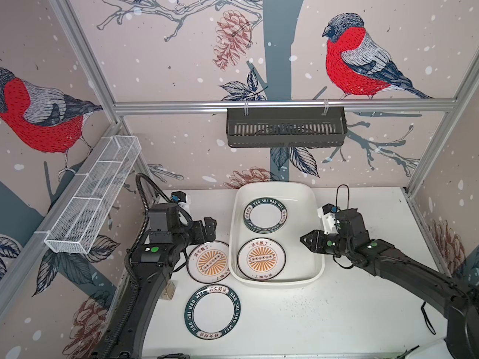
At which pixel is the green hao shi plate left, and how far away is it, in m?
(212, 312), 0.876 m
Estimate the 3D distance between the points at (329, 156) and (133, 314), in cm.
94.6
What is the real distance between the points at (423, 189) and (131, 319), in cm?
121.2
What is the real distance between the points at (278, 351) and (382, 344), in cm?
31.3
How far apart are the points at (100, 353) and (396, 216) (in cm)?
111.1
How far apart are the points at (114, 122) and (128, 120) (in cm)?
5.2
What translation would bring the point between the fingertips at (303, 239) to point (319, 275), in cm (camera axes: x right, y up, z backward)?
5.4, -11.5, -1.0
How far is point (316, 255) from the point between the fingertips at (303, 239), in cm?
15.4
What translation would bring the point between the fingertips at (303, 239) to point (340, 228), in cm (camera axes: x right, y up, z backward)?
7.5, 4.6, 16.9
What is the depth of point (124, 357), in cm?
39.8
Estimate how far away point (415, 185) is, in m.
1.22
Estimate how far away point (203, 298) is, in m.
0.91
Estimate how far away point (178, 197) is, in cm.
70.6
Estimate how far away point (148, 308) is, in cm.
54.6
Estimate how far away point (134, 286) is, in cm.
49.0
